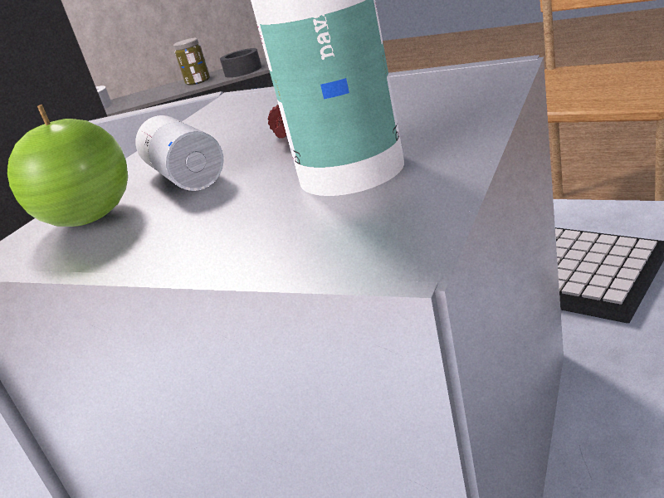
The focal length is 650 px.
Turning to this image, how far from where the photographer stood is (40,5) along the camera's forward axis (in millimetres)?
1011

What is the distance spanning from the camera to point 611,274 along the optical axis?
2.033ft

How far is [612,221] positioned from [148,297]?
608 millimetres

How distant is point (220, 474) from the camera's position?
328mm

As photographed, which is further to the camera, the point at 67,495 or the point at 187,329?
the point at 67,495

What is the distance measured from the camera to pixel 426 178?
30.7cm

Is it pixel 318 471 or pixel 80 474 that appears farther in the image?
pixel 80 474

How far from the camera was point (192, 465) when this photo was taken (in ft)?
1.094

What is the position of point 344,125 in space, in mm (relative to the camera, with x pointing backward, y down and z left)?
(-296, -56, -5)

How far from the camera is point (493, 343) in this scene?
295 millimetres

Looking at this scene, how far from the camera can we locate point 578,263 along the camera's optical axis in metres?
0.651

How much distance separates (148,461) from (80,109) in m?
0.876

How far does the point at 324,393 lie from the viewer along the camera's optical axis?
0.265 m

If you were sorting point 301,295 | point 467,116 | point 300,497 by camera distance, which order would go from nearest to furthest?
point 301,295
point 300,497
point 467,116

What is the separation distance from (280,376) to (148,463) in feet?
0.415

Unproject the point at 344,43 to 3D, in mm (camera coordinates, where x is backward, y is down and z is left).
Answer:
(-280, -89, -5)

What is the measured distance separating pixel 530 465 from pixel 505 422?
0.305ft

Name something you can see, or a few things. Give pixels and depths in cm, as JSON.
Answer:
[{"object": "battery", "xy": [180, 152], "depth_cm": 34.9}]
